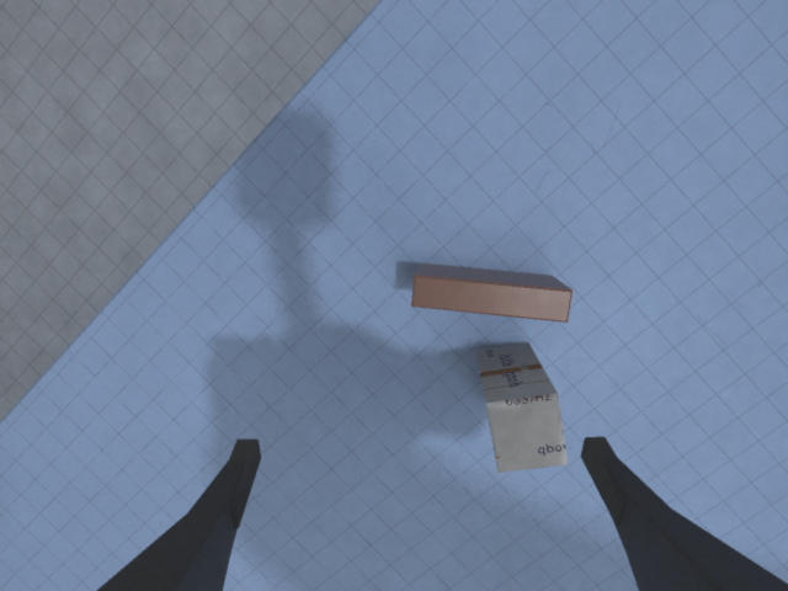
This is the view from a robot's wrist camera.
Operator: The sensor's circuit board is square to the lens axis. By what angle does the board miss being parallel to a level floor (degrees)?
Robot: 13
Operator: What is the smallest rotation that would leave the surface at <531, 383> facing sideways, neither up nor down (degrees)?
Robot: 0
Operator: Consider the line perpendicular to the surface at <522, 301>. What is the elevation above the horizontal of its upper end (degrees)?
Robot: 90
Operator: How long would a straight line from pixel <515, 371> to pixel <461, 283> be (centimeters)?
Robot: 4.0
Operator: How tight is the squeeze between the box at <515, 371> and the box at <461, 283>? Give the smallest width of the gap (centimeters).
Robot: 1.9
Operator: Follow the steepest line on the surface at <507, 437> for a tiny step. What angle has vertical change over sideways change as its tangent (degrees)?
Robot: 0
